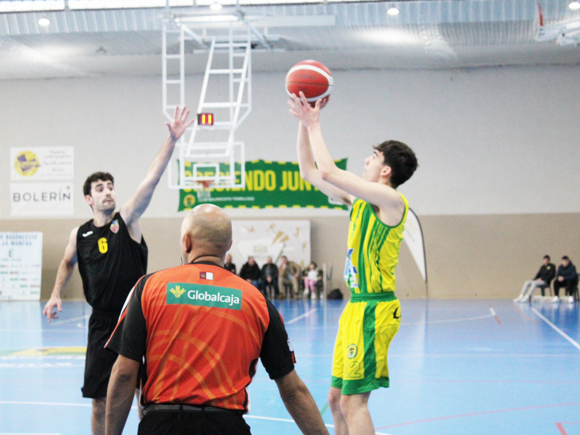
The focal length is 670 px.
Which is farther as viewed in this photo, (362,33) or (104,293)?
(362,33)

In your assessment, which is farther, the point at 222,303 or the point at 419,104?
the point at 419,104

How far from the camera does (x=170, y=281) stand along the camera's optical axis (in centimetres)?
236

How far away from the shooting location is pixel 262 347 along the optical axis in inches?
99.2

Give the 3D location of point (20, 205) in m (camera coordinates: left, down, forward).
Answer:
(8.91, -0.39, 21.94)

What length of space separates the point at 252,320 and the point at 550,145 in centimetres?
2001

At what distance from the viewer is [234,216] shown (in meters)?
21.4

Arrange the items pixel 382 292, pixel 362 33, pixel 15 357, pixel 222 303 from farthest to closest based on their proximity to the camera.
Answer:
pixel 362 33 > pixel 15 357 > pixel 382 292 > pixel 222 303

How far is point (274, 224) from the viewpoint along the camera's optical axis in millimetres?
20778

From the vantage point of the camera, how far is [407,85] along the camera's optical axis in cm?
2099

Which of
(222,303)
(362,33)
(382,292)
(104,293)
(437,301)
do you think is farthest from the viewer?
(437,301)

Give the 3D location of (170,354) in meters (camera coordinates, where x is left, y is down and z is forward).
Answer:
(0.42, 0.48, 2.35)

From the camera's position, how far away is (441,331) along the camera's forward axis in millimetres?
11964

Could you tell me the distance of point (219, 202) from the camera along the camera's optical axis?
70.2ft

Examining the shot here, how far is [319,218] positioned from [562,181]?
7516mm

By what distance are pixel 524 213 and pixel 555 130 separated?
2.72 meters

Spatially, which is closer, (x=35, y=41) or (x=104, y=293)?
(x=104, y=293)

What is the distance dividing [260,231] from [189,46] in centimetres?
621

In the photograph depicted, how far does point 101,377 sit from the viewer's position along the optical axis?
4.28m

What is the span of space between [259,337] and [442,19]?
43.9ft

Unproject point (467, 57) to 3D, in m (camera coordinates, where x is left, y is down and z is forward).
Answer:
(-5.20, -4.69, 19.54)

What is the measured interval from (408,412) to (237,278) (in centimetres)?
394

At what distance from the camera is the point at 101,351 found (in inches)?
171
